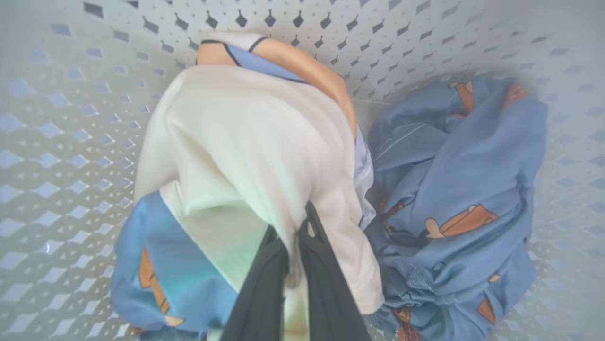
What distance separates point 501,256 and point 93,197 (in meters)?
0.186

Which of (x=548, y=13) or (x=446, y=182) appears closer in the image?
(x=548, y=13)

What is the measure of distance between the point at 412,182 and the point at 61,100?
0.155 m

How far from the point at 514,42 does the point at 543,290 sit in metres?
0.138

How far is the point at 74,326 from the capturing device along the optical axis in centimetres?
9.9

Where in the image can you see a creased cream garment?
(245,156)

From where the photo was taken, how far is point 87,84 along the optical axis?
0.277 ft

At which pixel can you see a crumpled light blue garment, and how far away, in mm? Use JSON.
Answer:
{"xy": [472, 180], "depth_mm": 105}

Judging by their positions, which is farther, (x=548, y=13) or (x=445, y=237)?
(x=445, y=237)

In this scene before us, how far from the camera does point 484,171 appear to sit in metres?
0.103

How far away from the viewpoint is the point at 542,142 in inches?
3.99

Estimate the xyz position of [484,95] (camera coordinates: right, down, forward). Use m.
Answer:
(0.092, -0.035, 0.114)

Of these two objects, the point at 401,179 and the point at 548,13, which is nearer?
the point at 548,13

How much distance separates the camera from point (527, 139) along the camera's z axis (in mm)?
101

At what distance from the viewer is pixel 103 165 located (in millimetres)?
105

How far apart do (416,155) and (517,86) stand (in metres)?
0.055

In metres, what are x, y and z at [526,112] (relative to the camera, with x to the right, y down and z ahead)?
(0.103, -0.024, 0.103)

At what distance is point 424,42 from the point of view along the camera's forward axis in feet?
0.312

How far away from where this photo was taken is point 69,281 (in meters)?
0.096
